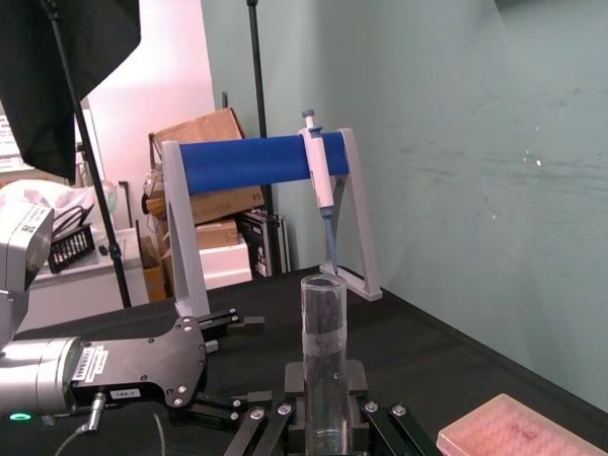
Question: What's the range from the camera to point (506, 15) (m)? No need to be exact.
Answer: 0.70

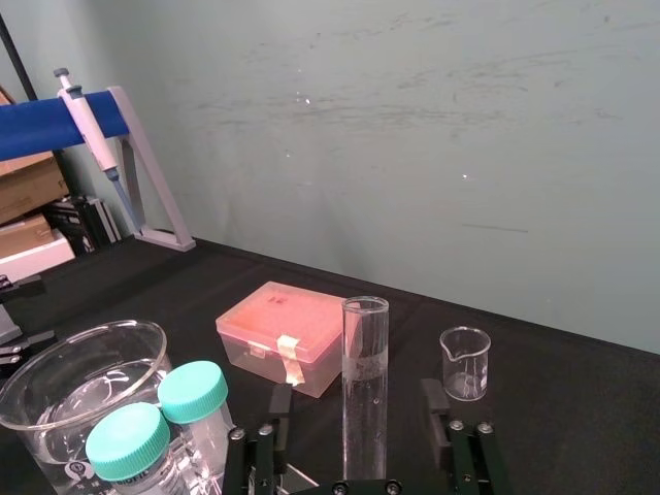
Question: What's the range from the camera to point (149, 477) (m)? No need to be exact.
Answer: 0.19

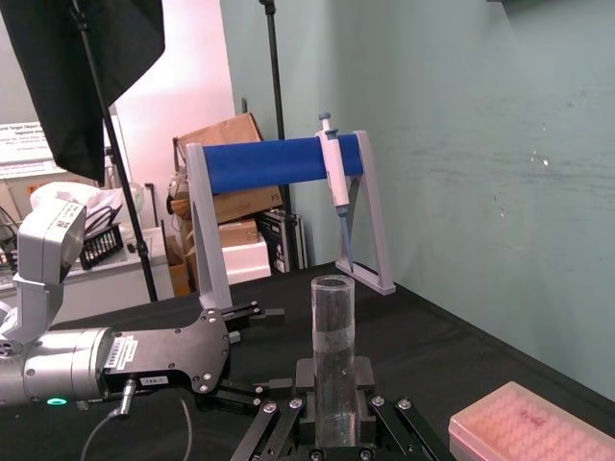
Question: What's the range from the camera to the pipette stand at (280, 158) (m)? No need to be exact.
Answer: 0.58

